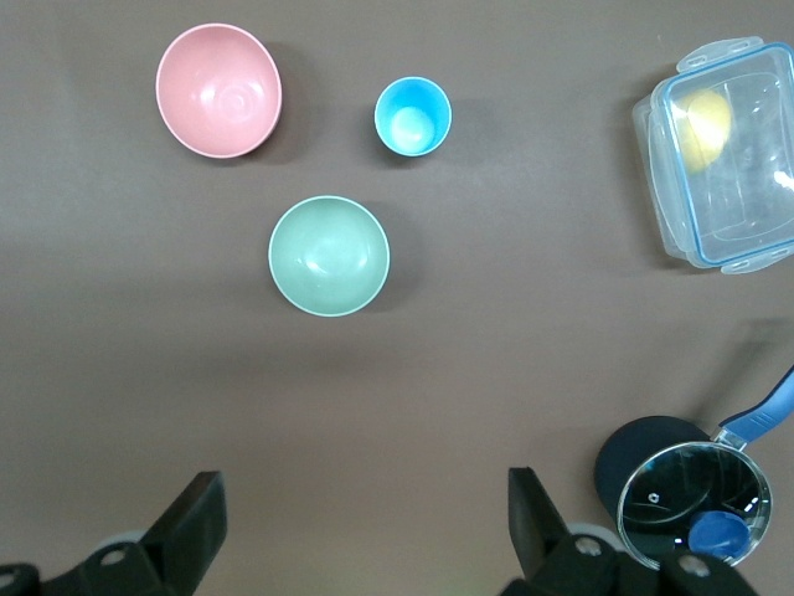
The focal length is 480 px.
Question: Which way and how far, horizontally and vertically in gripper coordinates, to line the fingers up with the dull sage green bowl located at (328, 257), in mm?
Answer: 71 to the left and 62 up

